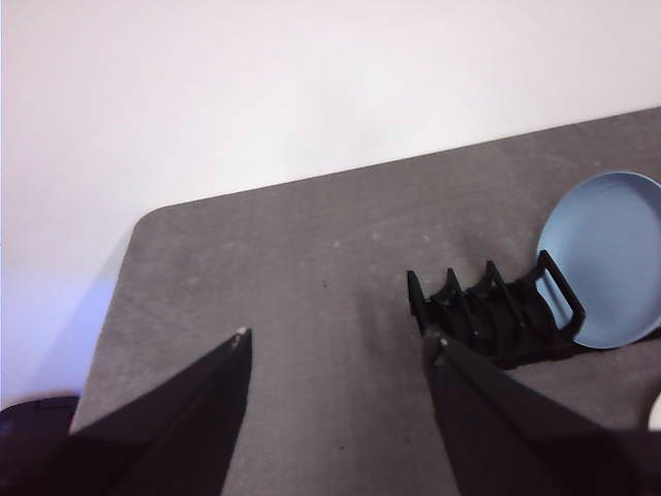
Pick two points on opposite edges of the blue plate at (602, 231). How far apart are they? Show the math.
Actual size ≈ 19.6 cm
Opposite edges: (599, 176), (599, 347)
Apparent size = 347 − 176 = 171 px
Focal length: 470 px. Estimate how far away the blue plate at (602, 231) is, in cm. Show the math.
Distance = focal length × actual size ÷ apparent size = 470 × 19.6 ÷ 171 = 53.9 cm
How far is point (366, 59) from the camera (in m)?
0.771
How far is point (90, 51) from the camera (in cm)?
70.7
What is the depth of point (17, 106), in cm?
74.9
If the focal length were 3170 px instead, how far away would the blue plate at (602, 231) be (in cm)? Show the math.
Distance = focal length × actual size ÷ apparent size = 3170 × 19.6 ÷ 171 = 363.3 cm
